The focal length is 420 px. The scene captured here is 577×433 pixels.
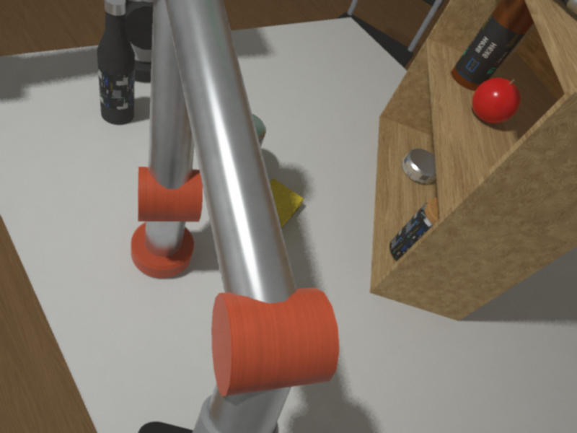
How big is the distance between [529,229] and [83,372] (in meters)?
0.616

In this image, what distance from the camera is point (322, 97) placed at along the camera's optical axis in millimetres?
1051

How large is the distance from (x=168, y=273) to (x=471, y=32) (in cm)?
76.6

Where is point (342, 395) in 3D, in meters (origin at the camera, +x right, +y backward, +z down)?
(0.080, -0.628, 0.268)

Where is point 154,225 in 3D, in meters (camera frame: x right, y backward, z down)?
(-0.182, -0.573, 0.012)

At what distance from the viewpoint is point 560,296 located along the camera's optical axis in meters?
0.891

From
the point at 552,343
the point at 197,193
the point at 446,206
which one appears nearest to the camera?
the point at 197,193

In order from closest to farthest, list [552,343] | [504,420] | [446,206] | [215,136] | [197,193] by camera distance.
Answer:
[215,136] → [197,193] → [446,206] → [504,420] → [552,343]

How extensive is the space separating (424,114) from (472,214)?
54.8 centimetres

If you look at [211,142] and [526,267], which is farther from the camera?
[526,267]

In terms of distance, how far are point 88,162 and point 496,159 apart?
0.697 metres

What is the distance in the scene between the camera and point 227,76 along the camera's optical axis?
35.8 centimetres

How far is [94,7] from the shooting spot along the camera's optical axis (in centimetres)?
238.9

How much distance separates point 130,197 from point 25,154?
0.186 meters

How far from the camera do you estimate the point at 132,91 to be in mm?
764

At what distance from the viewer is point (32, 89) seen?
0.791 metres

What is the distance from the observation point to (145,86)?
2.902 feet

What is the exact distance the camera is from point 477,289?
2.248 feet

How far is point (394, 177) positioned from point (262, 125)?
1.133ft

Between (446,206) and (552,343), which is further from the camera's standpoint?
(552,343)

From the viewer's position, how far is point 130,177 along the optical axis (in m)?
0.741

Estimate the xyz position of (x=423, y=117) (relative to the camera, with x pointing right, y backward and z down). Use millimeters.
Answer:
(336, -1045, -245)
